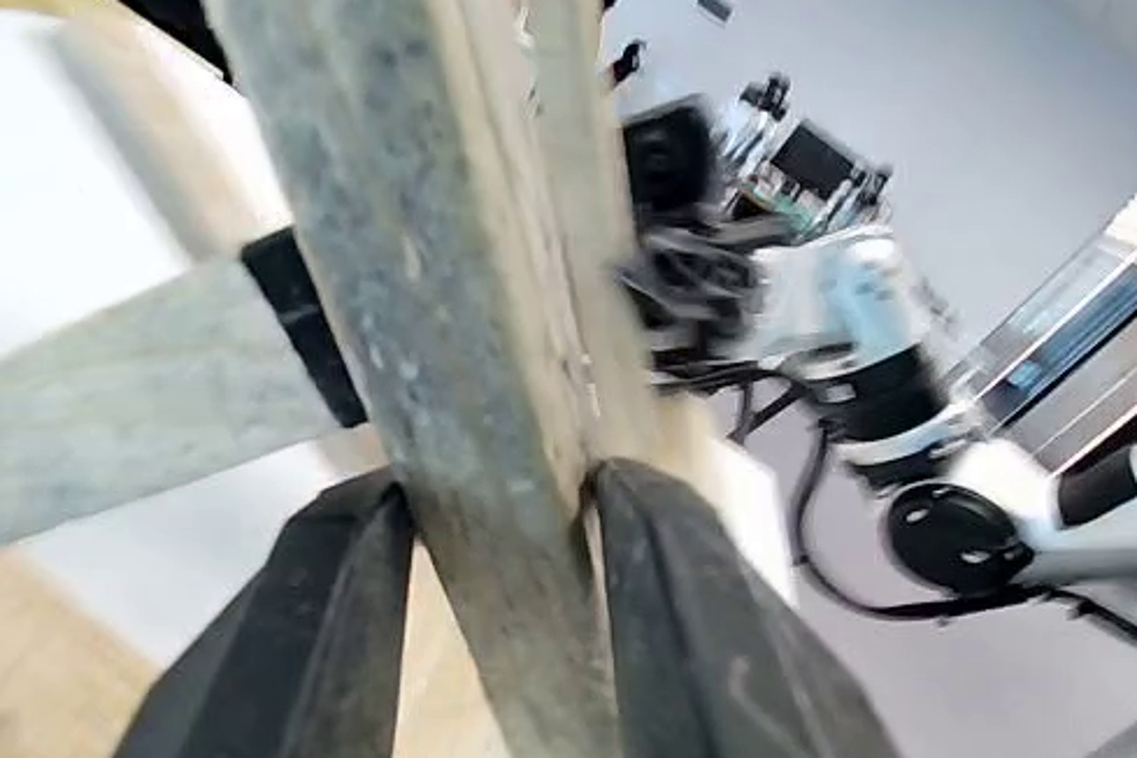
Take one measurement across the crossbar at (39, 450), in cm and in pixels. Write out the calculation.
True span ≈ 3.0 cm
Opposite edges: (7, 356), (64, 521)
Span in the image = √((64 - 7)² + (521 - 356)²) = 175 px
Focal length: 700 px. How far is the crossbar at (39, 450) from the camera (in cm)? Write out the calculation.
Distance = focal length × true span / span in the image = 700 × 3.0 / 175 = 12.0 cm
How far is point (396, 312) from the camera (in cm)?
7.8
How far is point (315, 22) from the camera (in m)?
0.068
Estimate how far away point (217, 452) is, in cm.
11.1
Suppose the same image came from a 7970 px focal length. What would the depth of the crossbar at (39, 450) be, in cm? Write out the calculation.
Distance = focal length × true span / span in the image = 7970 × 3.0 / 175 = 136.6 cm
